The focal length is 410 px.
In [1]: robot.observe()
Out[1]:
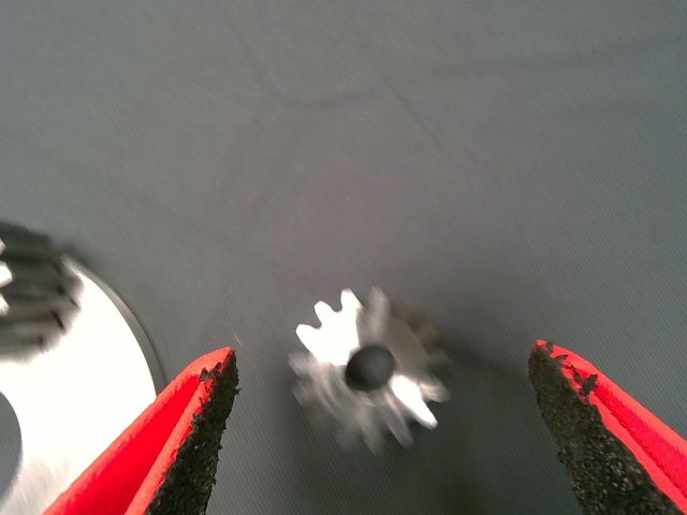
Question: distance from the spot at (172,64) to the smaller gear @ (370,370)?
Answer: 4.9in

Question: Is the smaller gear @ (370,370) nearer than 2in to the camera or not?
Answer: no

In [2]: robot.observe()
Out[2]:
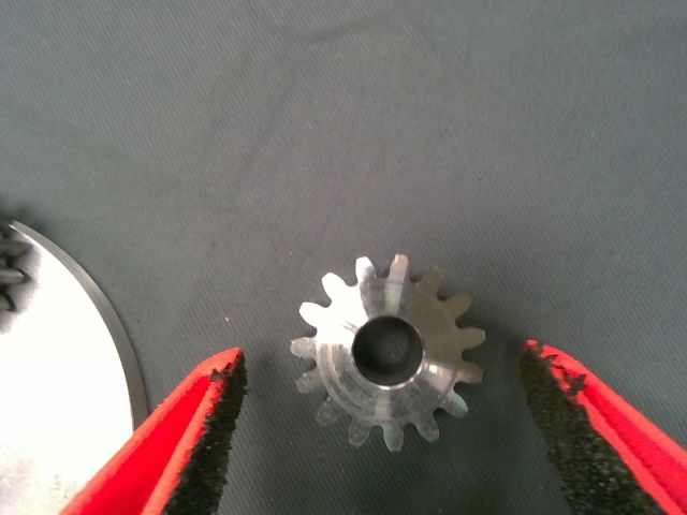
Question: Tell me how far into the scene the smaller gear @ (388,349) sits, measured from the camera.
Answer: 4.1in

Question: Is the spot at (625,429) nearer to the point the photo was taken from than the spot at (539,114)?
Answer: yes

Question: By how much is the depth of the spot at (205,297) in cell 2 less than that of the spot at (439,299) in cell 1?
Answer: 0.9in

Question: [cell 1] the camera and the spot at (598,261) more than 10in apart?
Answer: no

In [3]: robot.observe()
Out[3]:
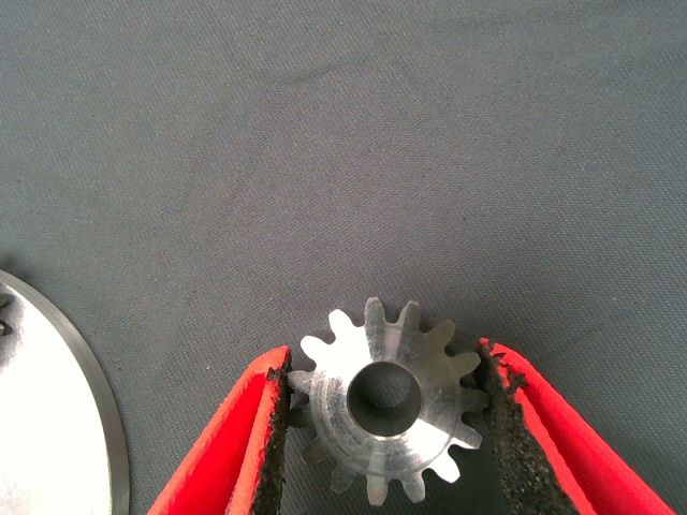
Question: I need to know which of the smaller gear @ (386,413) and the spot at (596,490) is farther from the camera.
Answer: the smaller gear @ (386,413)

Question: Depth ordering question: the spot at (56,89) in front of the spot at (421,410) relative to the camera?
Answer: no

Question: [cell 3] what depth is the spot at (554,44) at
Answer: 4.4in

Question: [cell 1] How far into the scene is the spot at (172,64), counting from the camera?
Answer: 5.7in

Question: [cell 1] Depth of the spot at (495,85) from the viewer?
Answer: 5.6in

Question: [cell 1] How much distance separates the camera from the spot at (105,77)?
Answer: 5.7in

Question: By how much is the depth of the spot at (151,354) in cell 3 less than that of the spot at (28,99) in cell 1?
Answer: 1.4in

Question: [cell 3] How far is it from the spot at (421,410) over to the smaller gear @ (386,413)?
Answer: 0.4in

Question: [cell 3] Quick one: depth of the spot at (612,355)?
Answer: 4.0in

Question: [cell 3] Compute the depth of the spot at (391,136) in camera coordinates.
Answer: 4.3in

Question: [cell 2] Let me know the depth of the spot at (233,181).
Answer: 4.5in

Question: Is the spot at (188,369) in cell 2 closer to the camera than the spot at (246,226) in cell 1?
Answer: yes

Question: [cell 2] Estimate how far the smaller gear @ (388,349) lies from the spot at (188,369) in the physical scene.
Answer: 2.1in

